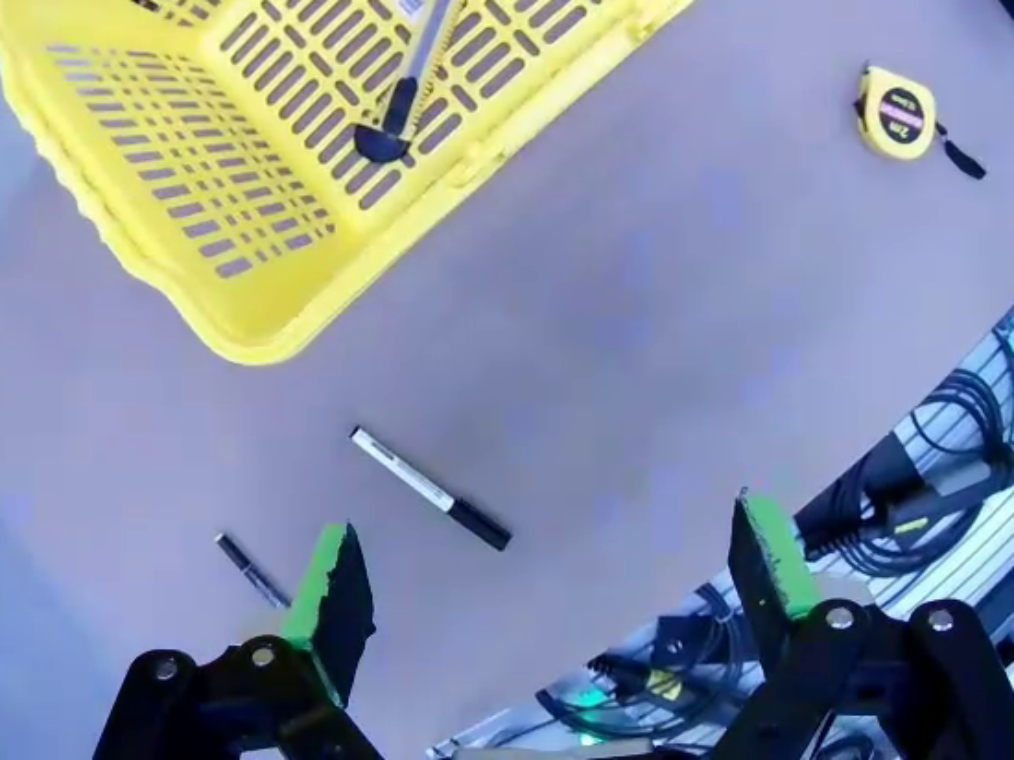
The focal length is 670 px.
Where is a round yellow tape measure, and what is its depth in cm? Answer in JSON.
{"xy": [900, 124], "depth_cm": 38.6}
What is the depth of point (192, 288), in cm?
25.4
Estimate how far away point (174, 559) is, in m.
0.492
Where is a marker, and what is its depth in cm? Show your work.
Position in the image: (458, 510)
Edges: (354, 432), (506, 543)
Size in the image = sqrt((506 - 354)**2 + (543 - 432)**2) = 188 px
Actual size ~ 13.4 cm
Distance from the camera = focal length * actual size / size in the image = 670 * 13.4 / 188 = 47.8 cm
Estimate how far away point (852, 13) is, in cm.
39.0
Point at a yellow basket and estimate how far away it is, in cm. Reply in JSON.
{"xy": [196, 32], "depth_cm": 39.0}
